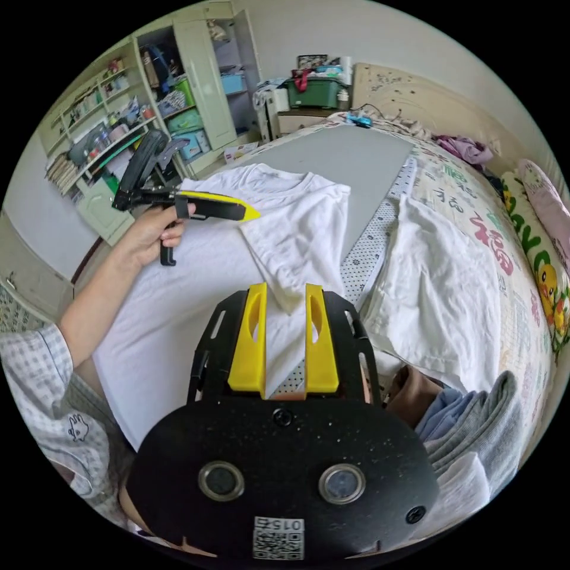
1. i need the depth for the surface at <212, 147>
Give it in inches. Digits only.
63
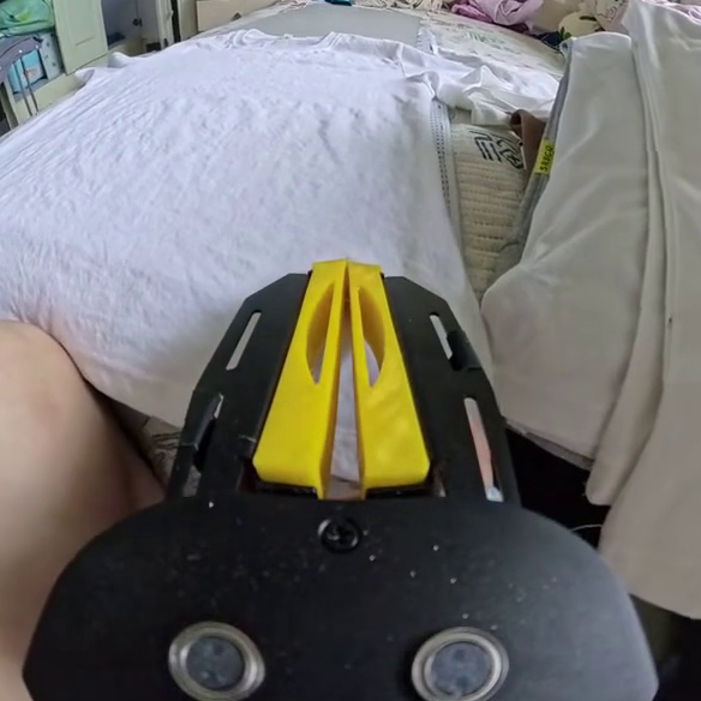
2. i need the depth for the surface at <324, 66>
Give it in inches. Digits only.
15
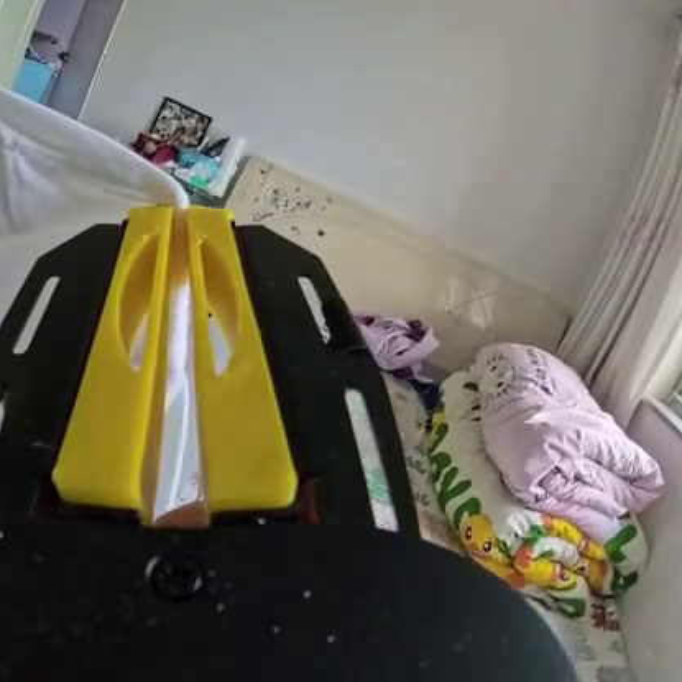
3. i need the depth for the surface at <161, 127>
Give it in inches. Digits only.
95
